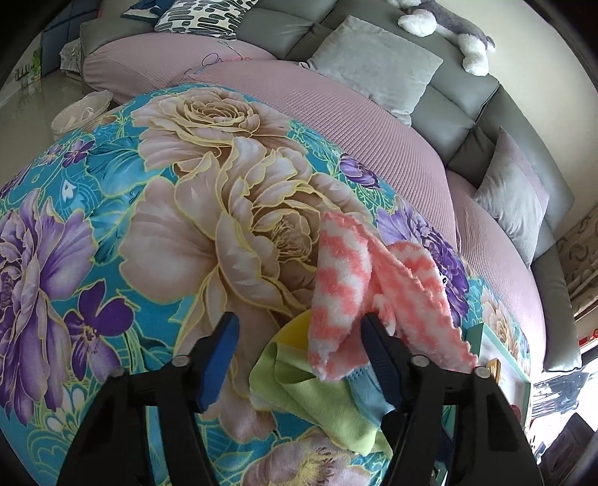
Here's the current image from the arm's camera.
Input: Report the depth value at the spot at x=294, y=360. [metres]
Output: 0.123
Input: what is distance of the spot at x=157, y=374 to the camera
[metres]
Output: 0.065
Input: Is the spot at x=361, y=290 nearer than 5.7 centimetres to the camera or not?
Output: Nope
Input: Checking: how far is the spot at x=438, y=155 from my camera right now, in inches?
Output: 28.3
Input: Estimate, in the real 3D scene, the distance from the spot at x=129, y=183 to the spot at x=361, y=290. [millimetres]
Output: 215
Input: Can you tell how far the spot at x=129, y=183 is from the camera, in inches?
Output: 6.5
